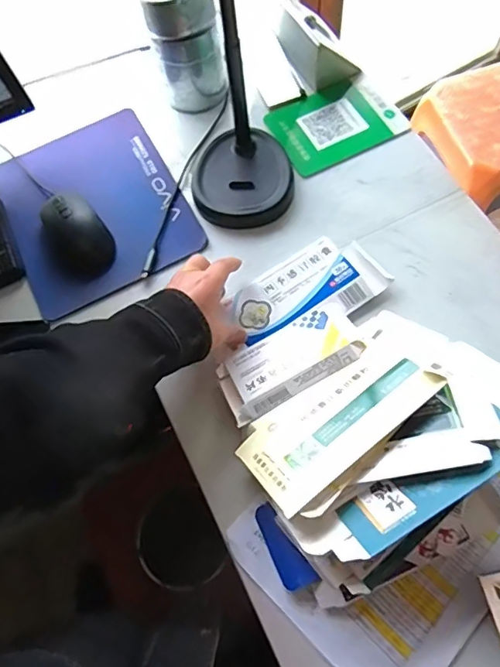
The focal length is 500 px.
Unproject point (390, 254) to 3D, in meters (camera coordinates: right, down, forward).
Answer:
(0.161, -0.091, 0.575)

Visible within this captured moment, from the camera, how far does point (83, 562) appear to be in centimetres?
120.3

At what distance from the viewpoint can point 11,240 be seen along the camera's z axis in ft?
1.964

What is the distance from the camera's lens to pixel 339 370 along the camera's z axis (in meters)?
0.491

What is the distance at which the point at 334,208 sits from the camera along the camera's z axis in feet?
1.983

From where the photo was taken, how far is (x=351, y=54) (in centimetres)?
170.5

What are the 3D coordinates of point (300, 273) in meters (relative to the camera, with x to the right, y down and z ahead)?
(0.057, -0.067, 0.563)

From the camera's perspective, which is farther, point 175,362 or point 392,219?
point 392,219

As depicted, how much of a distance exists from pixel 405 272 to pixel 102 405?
358 mm

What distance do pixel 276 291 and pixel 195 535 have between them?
80.4cm

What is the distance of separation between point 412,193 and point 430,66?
4.567 feet

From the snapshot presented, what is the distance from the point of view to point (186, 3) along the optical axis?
0.551 m

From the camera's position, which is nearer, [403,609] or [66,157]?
[403,609]

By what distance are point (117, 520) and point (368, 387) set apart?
0.946m

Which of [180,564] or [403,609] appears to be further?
[180,564]

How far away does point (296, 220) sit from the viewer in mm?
601

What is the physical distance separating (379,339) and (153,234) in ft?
0.950

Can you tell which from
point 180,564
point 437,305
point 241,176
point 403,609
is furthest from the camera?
point 180,564

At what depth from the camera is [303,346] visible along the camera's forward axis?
1.681ft

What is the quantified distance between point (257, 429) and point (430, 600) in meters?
0.213

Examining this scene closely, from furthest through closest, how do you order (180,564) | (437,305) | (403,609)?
(180,564) > (437,305) > (403,609)

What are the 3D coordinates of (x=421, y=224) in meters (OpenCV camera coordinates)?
(0.200, -0.127, 0.585)

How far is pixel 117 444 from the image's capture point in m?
1.196
